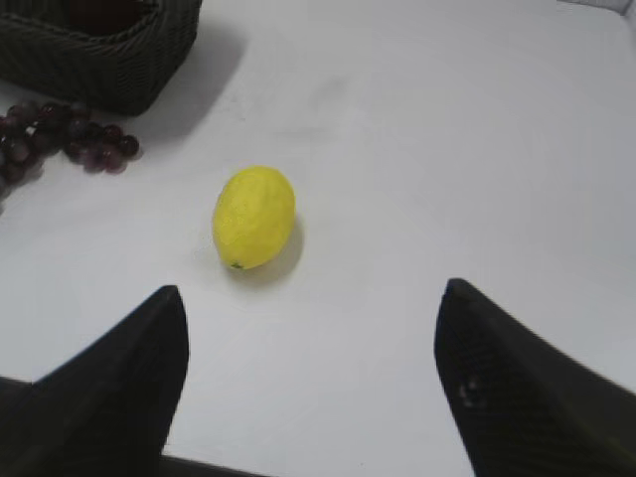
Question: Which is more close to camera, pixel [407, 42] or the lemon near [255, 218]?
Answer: the lemon near [255, 218]

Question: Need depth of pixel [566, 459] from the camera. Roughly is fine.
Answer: around 6 centimeters

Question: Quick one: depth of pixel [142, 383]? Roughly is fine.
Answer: around 9 centimeters

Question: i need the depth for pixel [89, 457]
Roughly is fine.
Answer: around 7 centimeters

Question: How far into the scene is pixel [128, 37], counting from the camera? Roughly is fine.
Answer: around 37 centimeters

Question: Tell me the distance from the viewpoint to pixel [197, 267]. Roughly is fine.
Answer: around 37 centimeters

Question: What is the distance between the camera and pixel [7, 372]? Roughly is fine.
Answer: around 32 centimeters

